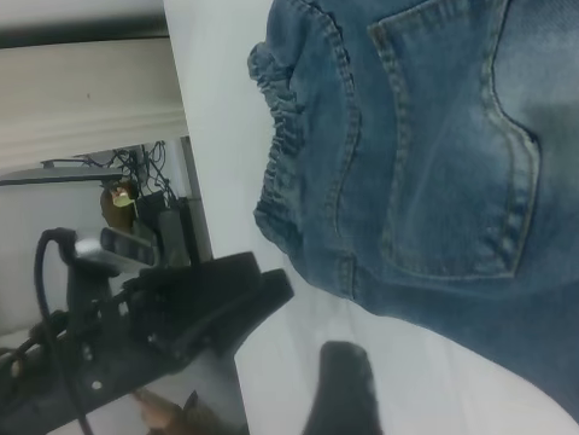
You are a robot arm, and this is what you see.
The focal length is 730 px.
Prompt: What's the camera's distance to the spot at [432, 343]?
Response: It's about 45.4 centimetres away.

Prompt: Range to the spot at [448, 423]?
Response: About 45.6 centimetres.

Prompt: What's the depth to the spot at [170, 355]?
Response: The spot at [170, 355] sits about 43.1 centimetres away.

